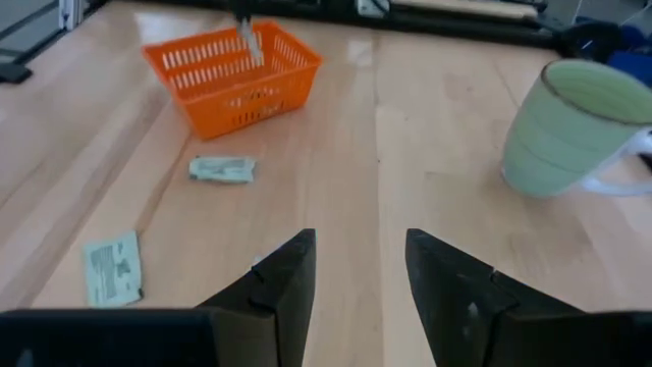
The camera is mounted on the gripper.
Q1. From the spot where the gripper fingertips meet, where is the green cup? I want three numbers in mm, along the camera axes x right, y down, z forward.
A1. (175, -65, 129)

